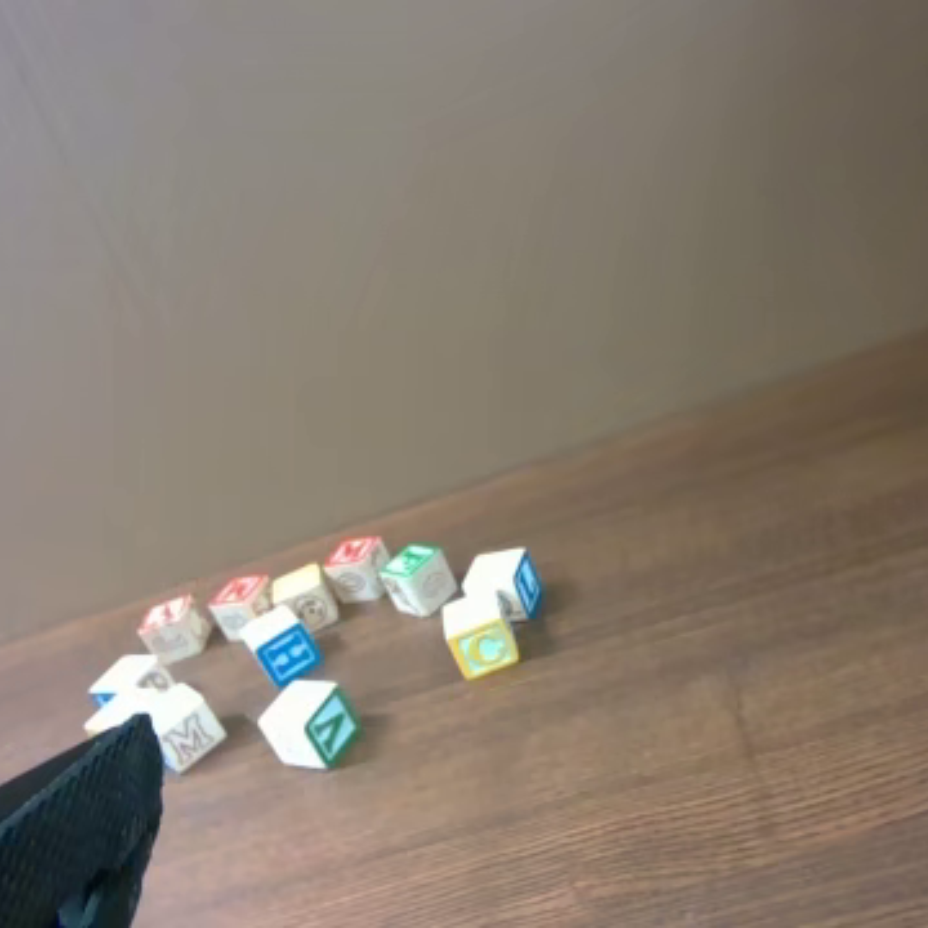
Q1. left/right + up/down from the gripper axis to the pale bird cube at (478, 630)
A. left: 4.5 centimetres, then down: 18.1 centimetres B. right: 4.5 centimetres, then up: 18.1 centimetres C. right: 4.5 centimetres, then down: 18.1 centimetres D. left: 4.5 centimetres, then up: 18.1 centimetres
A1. A

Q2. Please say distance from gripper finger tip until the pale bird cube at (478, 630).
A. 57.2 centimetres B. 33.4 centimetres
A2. B

